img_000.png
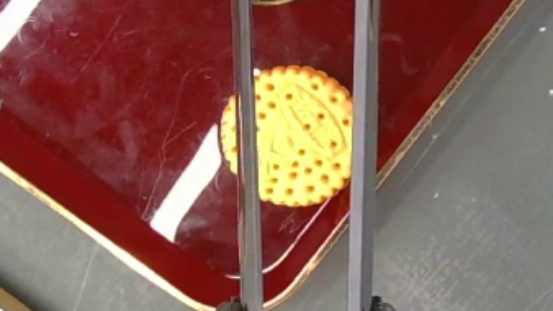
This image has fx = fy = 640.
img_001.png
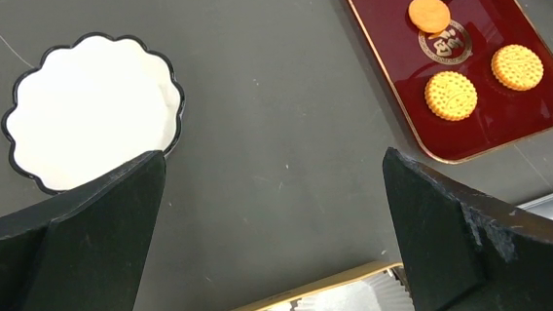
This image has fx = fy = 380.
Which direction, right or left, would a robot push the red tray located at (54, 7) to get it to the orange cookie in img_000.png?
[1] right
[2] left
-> 1
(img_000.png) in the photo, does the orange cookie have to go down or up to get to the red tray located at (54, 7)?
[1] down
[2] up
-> 2
